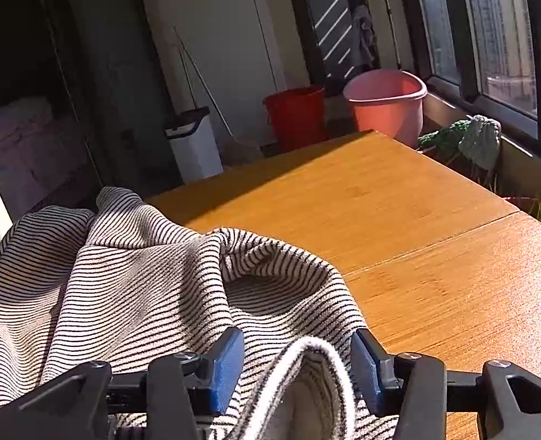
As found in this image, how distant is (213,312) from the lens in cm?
17.0

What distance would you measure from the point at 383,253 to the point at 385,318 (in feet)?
0.20

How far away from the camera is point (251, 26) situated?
7.221 feet

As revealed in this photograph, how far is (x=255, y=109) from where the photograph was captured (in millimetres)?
2363

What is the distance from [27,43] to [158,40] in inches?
32.62

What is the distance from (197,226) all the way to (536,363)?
11.38 inches

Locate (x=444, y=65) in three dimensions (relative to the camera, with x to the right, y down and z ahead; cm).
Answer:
(92.8, -85.0, 196.0)

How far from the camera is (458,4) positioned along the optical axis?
1.47 metres

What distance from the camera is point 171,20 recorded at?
2172mm

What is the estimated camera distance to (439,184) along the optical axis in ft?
1.04

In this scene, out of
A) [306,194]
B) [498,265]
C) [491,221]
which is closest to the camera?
[498,265]

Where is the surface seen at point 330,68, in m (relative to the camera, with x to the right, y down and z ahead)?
(0.351, -0.915, 2.334)

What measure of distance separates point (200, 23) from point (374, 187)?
2214mm

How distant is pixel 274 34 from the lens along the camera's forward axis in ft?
7.38

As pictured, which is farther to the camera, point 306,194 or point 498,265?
point 306,194

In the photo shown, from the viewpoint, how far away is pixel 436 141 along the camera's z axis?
5.139ft

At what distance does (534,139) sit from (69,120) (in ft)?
7.64

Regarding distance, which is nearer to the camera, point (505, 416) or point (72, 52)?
point (505, 416)

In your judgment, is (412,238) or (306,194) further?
(306,194)

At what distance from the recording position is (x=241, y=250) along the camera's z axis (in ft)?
0.72

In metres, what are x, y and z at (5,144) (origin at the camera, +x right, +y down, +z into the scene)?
(-1.281, -0.376, 1.648)

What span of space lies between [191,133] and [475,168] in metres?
1.28

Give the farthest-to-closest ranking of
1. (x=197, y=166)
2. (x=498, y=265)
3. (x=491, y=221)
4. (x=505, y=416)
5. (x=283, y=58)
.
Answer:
(x=283, y=58)
(x=197, y=166)
(x=491, y=221)
(x=498, y=265)
(x=505, y=416)
